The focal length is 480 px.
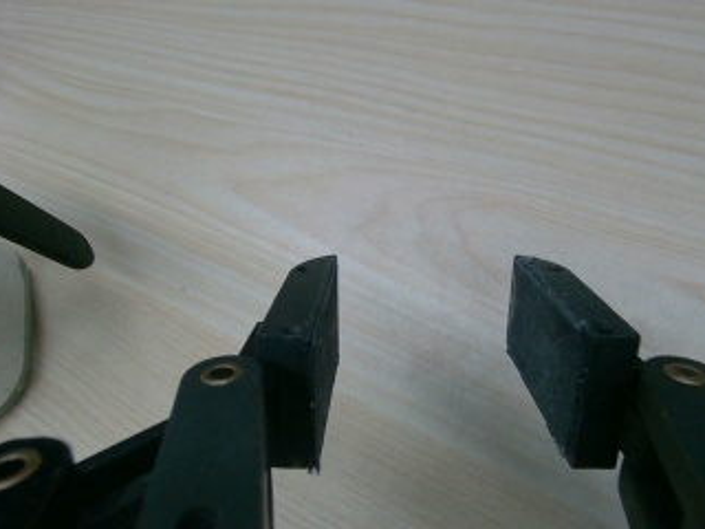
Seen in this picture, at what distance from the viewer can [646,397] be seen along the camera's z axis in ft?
0.211

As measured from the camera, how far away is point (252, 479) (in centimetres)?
5.2

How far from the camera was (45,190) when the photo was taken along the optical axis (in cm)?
21.5

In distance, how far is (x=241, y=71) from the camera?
0.227m

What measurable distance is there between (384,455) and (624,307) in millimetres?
79

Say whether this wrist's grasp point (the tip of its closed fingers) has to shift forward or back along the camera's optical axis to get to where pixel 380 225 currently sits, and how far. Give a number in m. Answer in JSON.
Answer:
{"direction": "forward", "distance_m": 0.053}

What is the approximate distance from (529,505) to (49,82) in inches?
11.51

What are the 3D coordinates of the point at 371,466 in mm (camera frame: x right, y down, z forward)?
(5, 53, 126)

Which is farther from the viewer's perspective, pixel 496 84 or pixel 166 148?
pixel 166 148

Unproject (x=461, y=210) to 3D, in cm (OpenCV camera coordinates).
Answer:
(3.7, -1.8, 16.0)

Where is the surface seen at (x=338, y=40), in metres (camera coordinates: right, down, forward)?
(-0.006, -0.104, 0.222)

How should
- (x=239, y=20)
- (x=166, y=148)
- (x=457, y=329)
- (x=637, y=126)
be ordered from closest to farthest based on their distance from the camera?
(x=457, y=329) → (x=637, y=126) → (x=166, y=148) → (x=239, y=20)

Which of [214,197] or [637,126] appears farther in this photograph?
[214,197]

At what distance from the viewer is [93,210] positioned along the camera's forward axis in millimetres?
201

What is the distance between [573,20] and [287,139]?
0.425ft

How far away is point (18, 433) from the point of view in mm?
157

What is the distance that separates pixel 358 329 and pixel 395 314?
0.041ft

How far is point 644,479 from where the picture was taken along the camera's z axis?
6.5 centimetres

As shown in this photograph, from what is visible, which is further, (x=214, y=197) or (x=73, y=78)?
(x=73, y=78)

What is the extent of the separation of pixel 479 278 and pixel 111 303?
0.128m

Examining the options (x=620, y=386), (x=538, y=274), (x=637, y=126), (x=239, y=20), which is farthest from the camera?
(x=239, y=20)

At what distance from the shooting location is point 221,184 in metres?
0.192

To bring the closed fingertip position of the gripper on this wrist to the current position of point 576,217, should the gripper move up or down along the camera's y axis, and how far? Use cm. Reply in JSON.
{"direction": "up", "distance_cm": 2.4}

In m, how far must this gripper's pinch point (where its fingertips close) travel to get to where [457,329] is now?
0.033

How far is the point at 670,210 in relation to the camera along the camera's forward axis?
0.465 ft

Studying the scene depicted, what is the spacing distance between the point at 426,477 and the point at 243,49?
0.208m

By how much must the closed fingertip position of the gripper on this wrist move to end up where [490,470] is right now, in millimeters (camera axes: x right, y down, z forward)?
(19, 44, 7)
